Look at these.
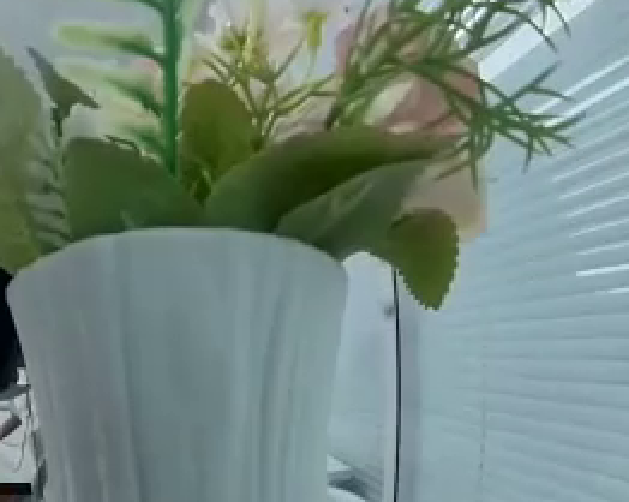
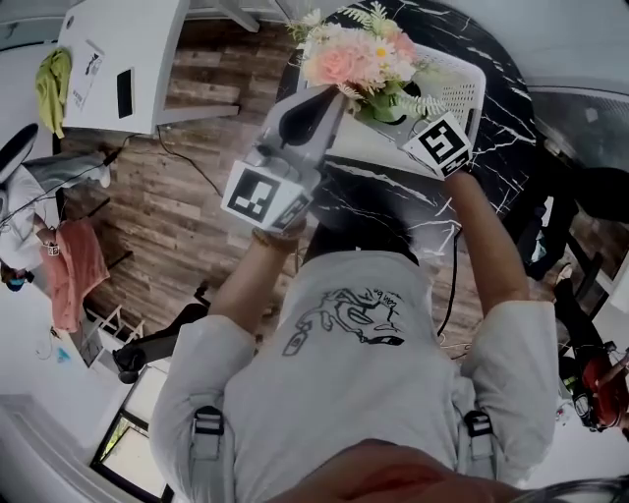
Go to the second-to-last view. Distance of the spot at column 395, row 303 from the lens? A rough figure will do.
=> 66 cm
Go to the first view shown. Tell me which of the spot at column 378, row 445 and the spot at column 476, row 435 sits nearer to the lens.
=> the spot at column 476, row 435
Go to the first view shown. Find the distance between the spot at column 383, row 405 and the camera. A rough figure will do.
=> 64 cm
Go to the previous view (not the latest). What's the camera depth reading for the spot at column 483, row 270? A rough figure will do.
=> 50 cm
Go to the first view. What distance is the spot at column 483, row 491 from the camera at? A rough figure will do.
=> 42 cm
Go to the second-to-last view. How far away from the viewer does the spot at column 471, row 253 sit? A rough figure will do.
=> 53 cm
